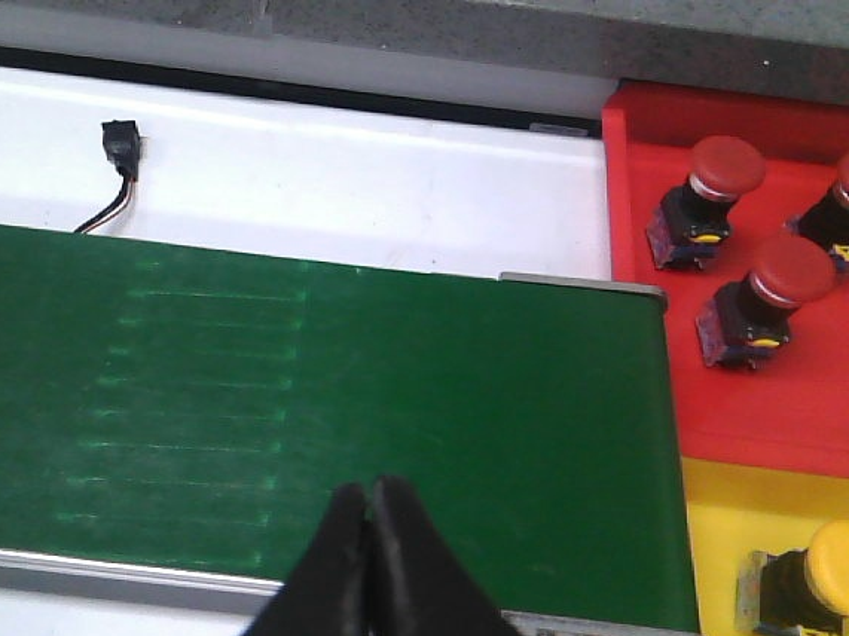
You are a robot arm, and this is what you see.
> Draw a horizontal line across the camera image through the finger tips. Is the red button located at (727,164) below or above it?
Above
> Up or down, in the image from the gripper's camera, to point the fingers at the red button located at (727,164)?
Up
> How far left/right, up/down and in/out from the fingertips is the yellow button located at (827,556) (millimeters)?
168 millimeters to the right, then 103 millimeters down, then 135 millimeters forward
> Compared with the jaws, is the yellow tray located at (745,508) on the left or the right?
Right
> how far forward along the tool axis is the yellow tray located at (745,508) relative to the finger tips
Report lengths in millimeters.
About 210 millimeters
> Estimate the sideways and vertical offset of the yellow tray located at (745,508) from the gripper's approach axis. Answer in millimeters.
178 millimeters to the right, then 131 millimeters down
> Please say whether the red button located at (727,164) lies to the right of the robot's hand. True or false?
True
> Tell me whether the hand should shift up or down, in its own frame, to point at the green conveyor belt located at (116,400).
Down
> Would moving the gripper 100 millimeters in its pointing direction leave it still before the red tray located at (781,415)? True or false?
True
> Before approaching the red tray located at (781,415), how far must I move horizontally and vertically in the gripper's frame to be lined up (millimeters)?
210 millimeters to the right, then 101 millimeters down
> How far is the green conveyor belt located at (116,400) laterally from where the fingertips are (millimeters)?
108 millimeters to the left
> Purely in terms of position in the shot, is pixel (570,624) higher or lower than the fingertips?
Lower
